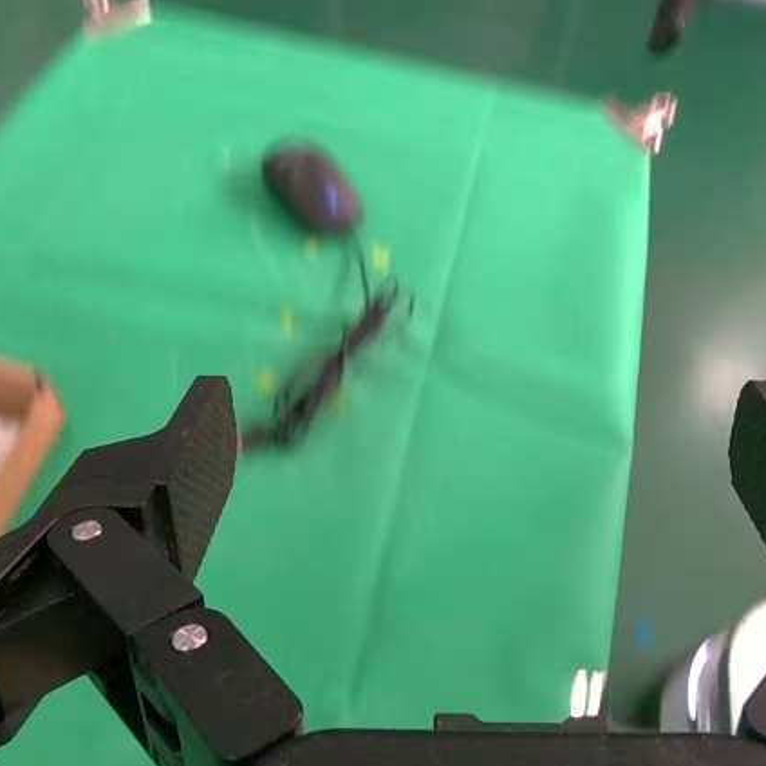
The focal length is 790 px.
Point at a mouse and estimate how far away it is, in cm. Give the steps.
Pixel: (308, 183)
Opposite edges: (274, 148), (353, 227)
Apparent span = sqrt((353 - 274)^2 + (227 - 148)^2) = 112 px
True span: about 9.3 cm
Depth = focal length * true span / apparent span = 790 * 9.3 / 112 = 65.6 cm
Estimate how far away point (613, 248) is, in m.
0.667
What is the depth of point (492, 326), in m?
0.605
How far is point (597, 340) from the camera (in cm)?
60.9
